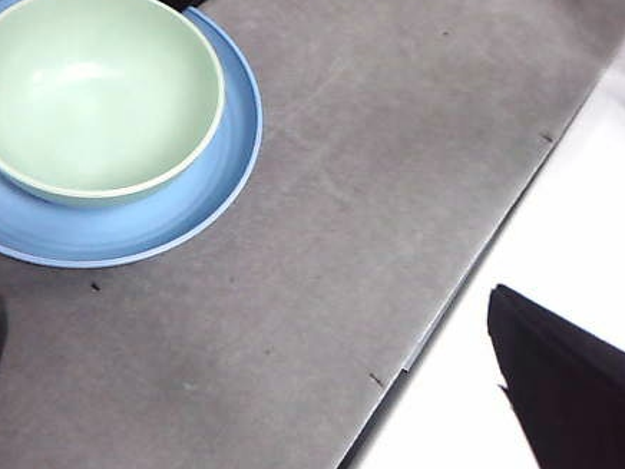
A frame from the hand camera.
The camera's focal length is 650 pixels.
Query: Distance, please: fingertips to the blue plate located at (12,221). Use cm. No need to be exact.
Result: 27 cm
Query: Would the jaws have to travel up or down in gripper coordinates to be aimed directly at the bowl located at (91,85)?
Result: down
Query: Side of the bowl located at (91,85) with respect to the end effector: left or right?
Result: left
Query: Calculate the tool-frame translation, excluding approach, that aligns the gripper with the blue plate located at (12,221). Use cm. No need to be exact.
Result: 13 cm left; 9 cm down
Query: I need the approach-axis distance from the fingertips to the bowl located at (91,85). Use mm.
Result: 290 mm
